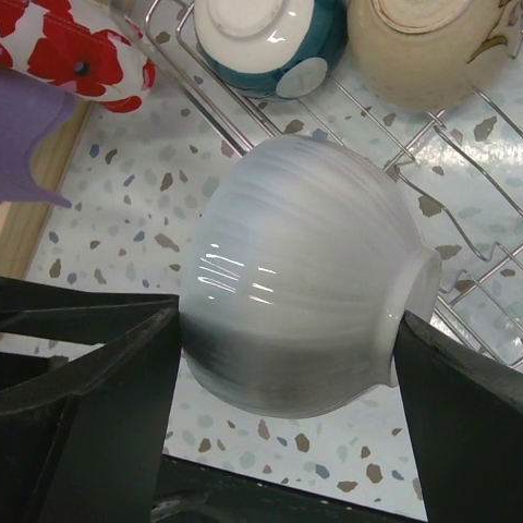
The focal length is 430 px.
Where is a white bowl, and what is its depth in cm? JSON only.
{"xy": [304, 274], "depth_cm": 12.9}
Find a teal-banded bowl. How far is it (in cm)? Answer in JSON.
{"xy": [272, 37], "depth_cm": 28.0}
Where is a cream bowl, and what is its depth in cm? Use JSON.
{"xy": [429, 45], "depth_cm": 24.6}
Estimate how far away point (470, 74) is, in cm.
26.4
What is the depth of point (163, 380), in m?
0.125
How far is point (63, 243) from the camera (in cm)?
47.9
